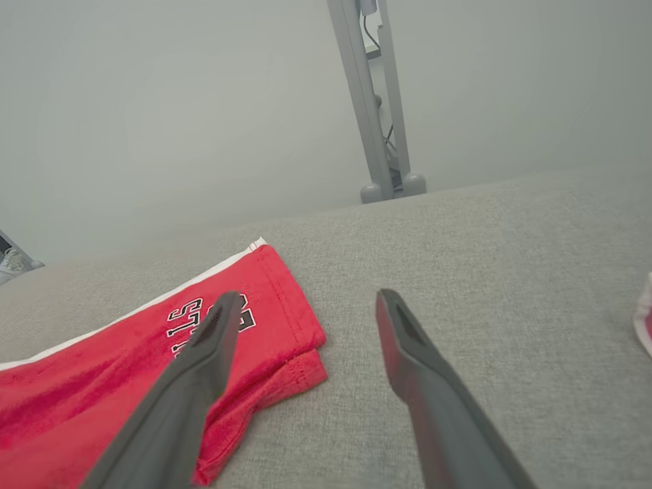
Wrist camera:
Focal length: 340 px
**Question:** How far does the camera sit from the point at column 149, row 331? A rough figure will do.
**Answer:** 0.23 meters from the camera.

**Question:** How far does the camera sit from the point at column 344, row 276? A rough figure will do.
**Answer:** 0.26 meters from the camera.

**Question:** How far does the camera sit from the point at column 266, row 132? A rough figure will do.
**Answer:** 0.59 meters from the camera.

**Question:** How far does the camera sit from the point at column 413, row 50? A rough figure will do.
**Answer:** 0.50 meters from the camera.

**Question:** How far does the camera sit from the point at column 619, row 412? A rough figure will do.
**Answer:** 0.14 meters from the camera.

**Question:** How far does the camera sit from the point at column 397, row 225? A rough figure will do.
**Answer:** 0.30 meters from the camera.

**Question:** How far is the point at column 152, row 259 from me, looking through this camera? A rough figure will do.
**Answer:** That's 0.39 meters.

